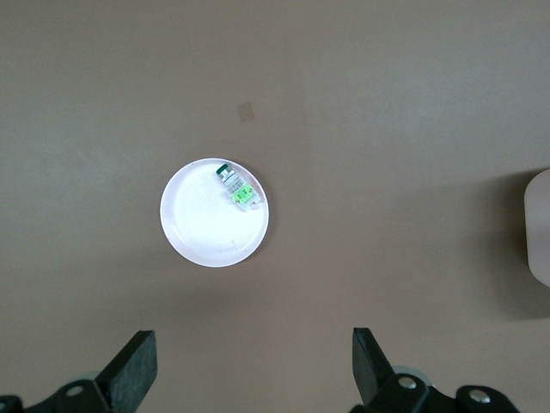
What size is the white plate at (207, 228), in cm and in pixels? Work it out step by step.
Real size ≈ 18.5 cm
Edge pixels: (175, 174), (253, 251)
Size in pixels = √((253 - 175)² + (251 - 174)²) = 110 px
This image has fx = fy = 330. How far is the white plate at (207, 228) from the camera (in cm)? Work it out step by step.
Depth = focal length × real size / size in pixels = 330 × 18.5 / 110 = 55.5 cm
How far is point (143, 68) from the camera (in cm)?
55.6
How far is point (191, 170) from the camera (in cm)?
56.7
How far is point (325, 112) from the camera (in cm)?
55.0
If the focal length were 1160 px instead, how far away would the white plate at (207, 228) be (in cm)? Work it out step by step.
Depth = focal length × real size / size in pixels = 1160 × 18.5 / 110 = 195.1 cm
